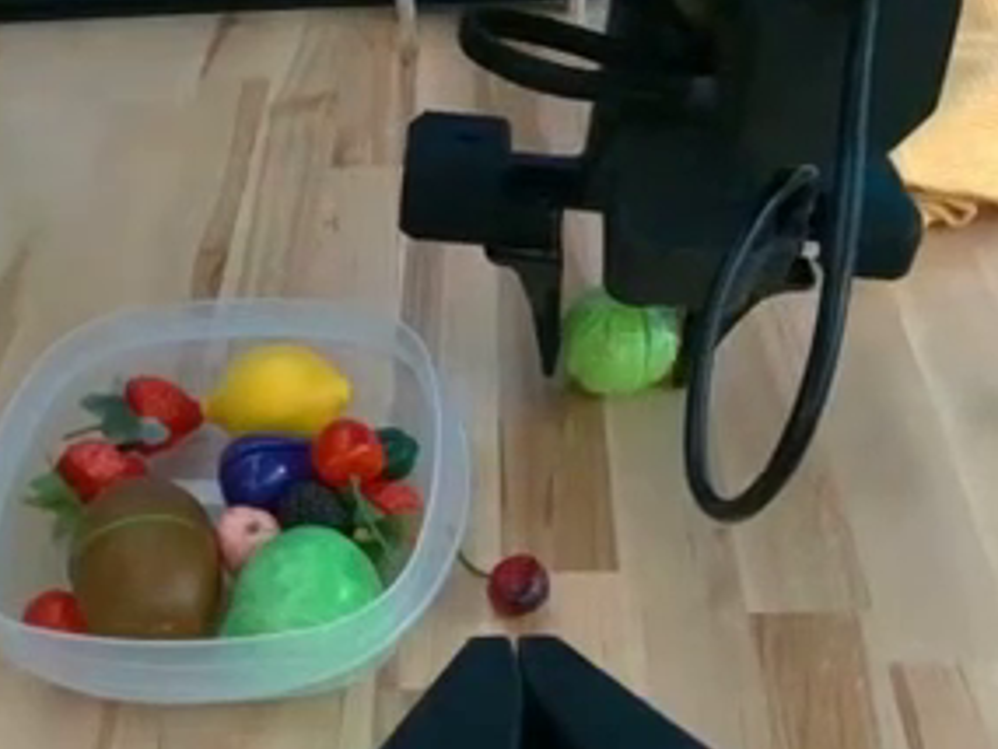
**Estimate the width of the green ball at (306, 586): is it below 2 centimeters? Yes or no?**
No.

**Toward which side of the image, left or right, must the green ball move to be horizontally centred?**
Right.

